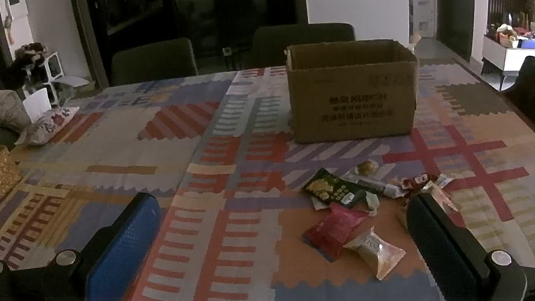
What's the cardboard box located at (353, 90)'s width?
8.9 inches
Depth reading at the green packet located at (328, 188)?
16.6 inches
